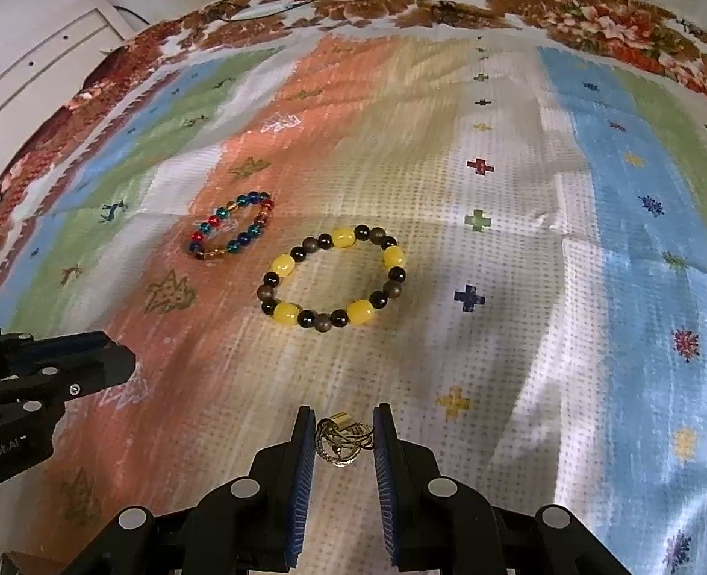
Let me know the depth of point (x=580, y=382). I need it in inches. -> About 6.0 inches from the camera.
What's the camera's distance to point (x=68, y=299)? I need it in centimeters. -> Roughly 25.1 centimeters from the viewpoint.
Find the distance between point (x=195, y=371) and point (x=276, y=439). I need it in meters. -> Roughly 0.066 meters in a straight line.
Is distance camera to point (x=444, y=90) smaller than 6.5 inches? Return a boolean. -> false
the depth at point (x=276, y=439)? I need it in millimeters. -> It's roughly 164 millimeters from the lens.
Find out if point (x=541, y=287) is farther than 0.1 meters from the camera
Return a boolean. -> true
